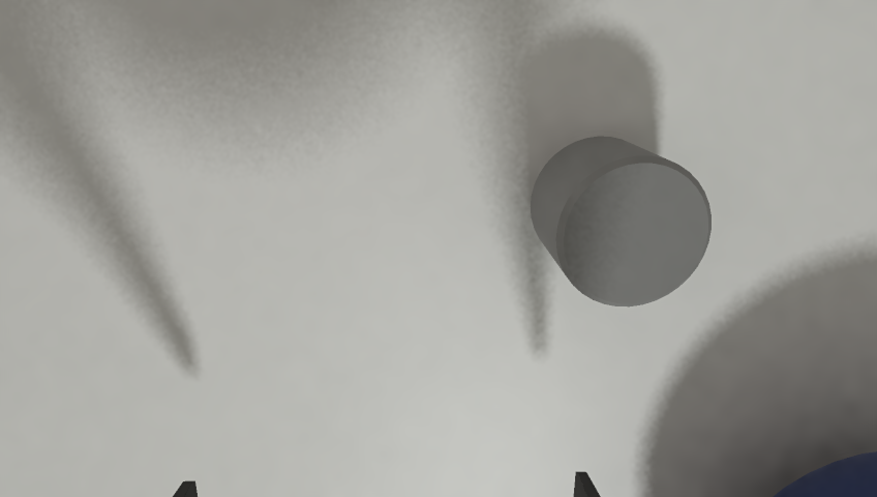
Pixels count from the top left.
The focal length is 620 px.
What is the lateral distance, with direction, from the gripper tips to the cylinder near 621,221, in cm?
Looks like 5.1 centimetres to the right.
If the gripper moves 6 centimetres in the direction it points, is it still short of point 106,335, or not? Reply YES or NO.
NO.
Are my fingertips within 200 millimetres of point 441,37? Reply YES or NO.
YES.
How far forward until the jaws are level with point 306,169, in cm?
It's 2.9 centimetres.
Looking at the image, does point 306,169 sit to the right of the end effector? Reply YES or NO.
NO.
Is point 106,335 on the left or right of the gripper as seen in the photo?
Pretty sure it's left.
